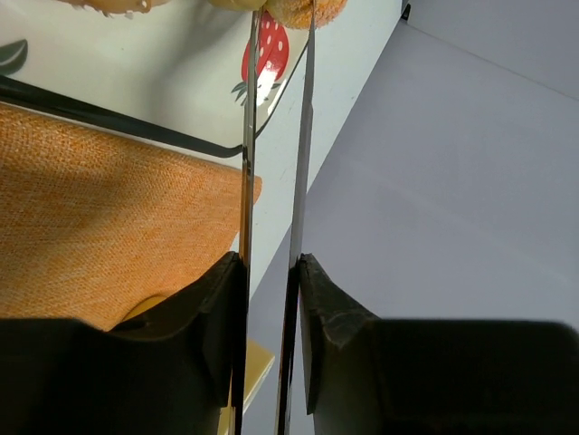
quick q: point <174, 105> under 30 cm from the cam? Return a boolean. true
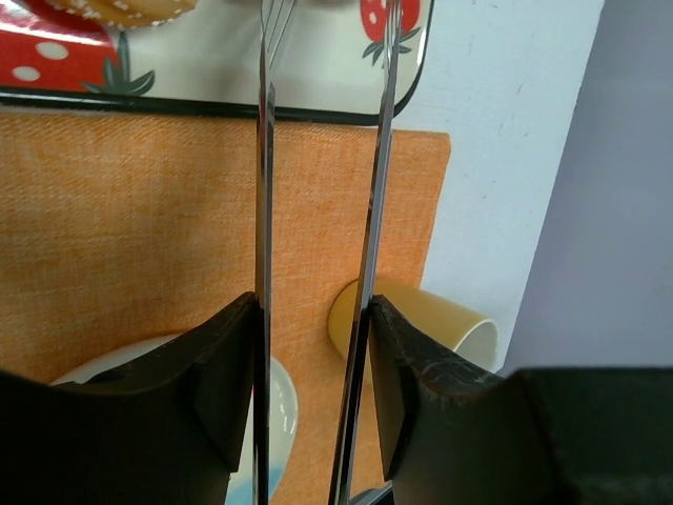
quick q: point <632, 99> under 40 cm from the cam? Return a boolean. false
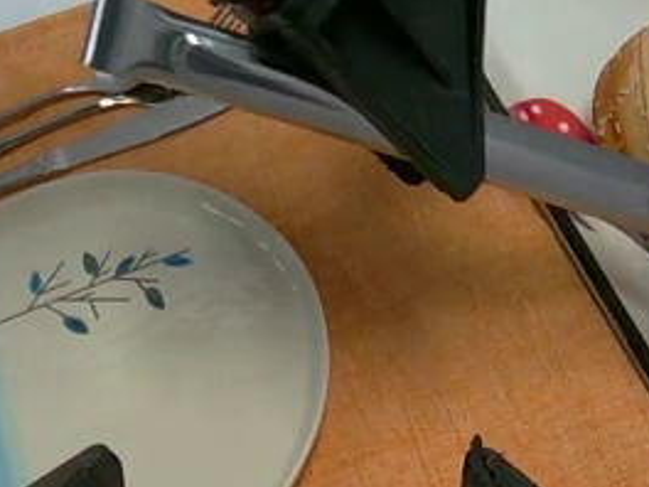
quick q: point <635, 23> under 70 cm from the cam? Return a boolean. true
